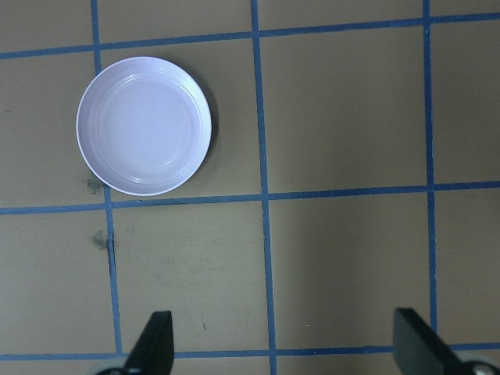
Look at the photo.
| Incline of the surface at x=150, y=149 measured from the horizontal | 0° |
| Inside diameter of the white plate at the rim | 7.1 inches |
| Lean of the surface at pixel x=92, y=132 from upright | 54° |
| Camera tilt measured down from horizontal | 85° |
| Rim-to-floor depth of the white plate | 0.9 inches |
